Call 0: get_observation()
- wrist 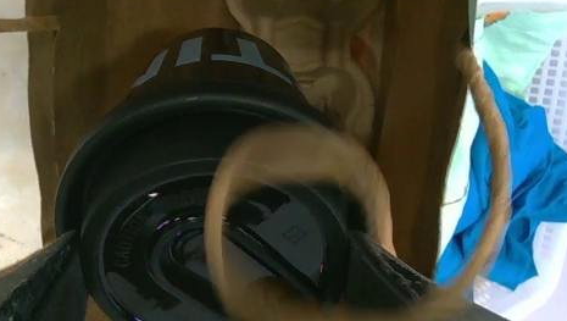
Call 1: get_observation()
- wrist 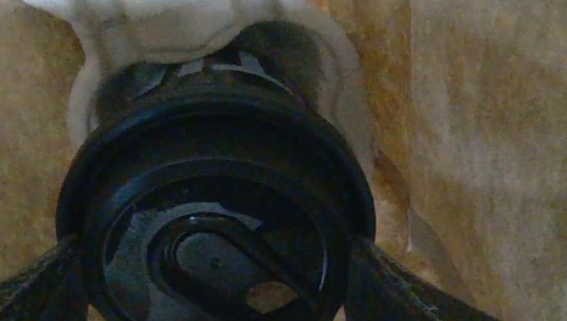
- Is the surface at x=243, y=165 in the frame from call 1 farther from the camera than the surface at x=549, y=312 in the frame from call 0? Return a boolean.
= False
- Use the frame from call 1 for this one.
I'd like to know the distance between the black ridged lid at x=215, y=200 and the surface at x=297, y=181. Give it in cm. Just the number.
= 2.2
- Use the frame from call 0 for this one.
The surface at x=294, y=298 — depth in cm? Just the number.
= 13.6
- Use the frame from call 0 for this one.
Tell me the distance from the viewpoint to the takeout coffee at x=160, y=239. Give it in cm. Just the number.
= 12.7
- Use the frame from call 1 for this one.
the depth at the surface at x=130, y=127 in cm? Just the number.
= 12.8
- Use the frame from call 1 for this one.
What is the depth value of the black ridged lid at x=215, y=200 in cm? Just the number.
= 13.0
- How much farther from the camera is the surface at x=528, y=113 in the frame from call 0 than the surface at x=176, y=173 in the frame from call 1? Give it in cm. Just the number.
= 43.1
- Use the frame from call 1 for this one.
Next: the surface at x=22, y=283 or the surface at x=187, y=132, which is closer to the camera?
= surface at x=22, y=283
